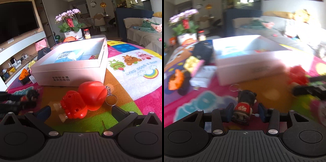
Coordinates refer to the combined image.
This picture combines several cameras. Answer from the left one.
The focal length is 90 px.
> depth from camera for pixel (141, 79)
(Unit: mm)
approximately 186 mm
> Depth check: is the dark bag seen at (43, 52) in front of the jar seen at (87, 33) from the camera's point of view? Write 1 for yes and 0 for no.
1
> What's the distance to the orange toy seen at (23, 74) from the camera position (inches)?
approximately 12.6 in
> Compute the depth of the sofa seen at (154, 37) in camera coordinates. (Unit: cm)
approximately 72.1 cm
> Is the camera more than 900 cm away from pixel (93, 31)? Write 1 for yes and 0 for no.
0
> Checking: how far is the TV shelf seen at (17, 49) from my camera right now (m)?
approximately 1.504 m
